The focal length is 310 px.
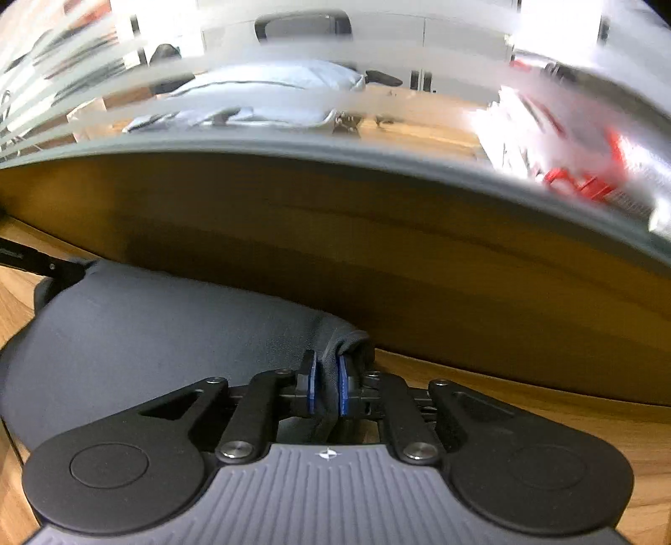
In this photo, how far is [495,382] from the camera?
17.1cm

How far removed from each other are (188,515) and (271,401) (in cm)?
4.3

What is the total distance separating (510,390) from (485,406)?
121 millimetres

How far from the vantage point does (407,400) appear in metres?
0.08

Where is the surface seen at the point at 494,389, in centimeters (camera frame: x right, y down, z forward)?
(10.3, 6.5, 16.8)

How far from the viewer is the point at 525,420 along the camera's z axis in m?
0.06

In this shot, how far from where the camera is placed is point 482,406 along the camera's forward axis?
7.4 cm

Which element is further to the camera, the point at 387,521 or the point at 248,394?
the point at 248,394

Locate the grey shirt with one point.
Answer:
(167, 335)

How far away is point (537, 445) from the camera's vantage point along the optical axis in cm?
5.2

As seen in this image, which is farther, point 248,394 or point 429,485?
point 248,394

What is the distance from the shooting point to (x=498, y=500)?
0.128ft

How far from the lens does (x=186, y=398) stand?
0.258ft

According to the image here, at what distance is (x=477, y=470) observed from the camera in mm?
48

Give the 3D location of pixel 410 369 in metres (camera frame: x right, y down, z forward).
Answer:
(0.050, 0.051, 0.183)

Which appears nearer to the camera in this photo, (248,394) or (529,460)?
(529,460)

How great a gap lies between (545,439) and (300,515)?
55 mm
